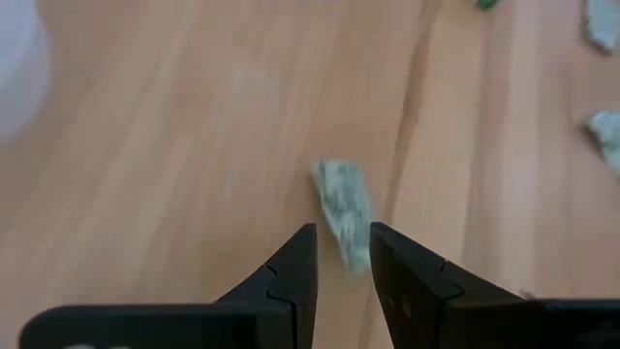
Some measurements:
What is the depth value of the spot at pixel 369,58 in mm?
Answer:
181 mm.
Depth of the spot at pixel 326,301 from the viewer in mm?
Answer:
137 mm.
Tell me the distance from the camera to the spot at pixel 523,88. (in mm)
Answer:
215 mm.
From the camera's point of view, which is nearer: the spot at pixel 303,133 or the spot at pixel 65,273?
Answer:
The spot at pixel 65,273.
